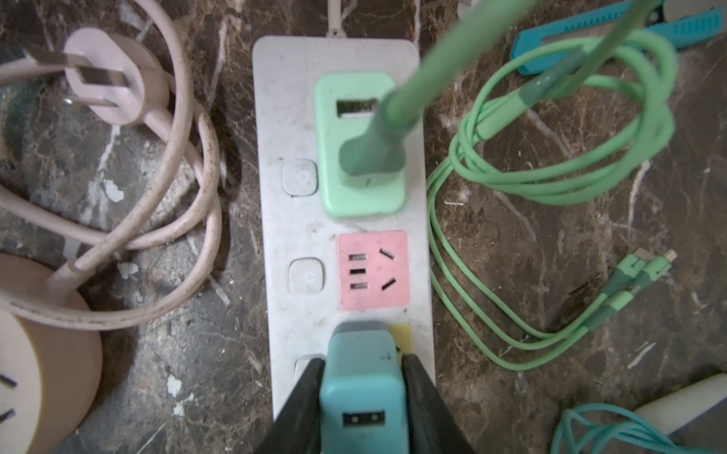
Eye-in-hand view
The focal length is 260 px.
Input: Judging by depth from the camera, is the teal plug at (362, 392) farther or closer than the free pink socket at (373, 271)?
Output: closer
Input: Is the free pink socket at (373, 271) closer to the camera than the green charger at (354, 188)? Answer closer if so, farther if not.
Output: farther
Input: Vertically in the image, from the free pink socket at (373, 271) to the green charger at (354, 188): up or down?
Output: up
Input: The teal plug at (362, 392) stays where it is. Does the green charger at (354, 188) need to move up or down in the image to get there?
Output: down
